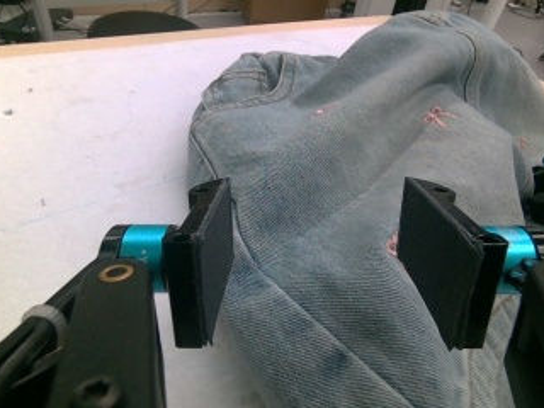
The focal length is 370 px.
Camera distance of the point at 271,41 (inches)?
Approximately 16.7 in.
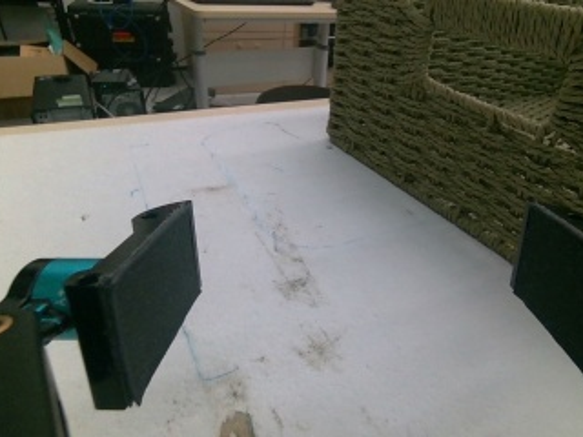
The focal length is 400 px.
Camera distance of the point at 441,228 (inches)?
Approximately 9.0 in.
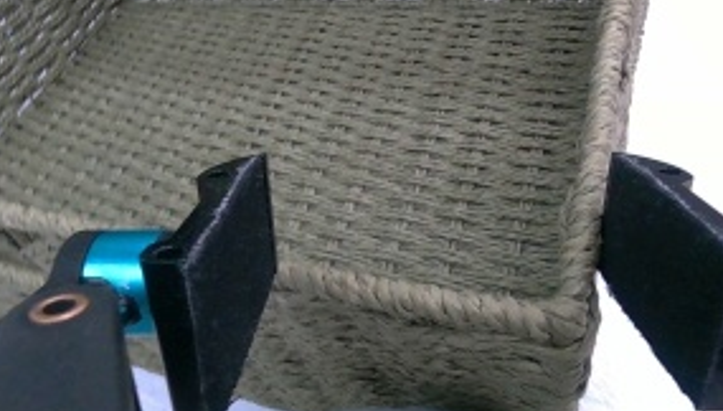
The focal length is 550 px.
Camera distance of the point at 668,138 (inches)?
Approximately 9.7 in.
